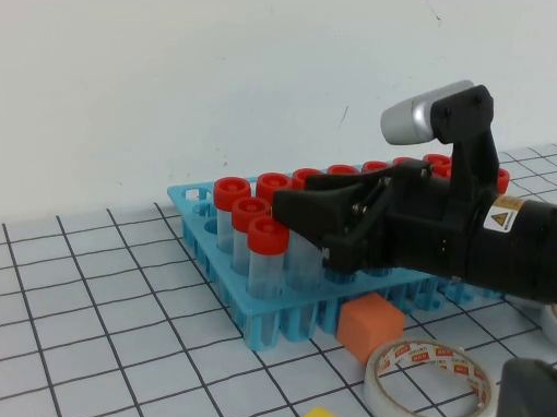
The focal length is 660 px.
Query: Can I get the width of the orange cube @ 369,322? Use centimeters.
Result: 4.8
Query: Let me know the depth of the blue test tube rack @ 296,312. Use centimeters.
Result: 50.0
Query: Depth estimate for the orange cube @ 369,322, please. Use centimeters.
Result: 49.1
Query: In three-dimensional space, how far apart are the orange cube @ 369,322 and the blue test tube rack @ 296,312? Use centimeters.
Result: 5.5
